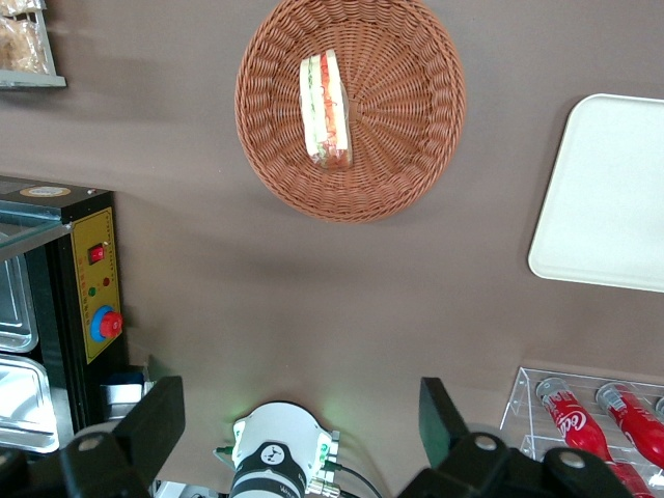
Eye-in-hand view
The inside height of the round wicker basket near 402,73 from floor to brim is 48 millimeters.
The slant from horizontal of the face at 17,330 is 9°.
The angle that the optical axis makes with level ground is 69°.
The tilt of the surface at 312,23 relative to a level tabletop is 47°.
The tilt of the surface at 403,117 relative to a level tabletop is 2°.
